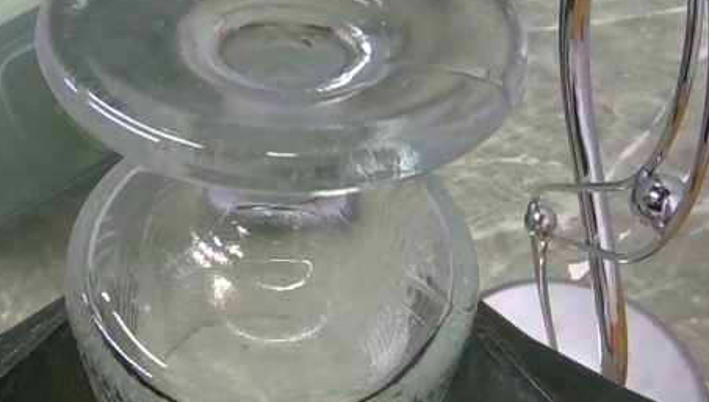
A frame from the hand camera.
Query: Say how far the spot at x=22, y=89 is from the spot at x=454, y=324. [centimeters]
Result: That's roughly 38.3 cm.
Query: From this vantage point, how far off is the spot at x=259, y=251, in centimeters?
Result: Maybe 10.1 cm.
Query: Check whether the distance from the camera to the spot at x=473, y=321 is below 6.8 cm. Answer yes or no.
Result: No
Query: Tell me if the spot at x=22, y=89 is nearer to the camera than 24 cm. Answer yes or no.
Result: No
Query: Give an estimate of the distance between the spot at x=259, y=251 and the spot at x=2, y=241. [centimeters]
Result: It's about 47.0 cm.
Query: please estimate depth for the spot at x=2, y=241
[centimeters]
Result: I'd estimate 49.5 cm.
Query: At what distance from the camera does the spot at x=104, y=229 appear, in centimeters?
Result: That's 10.4 cm.
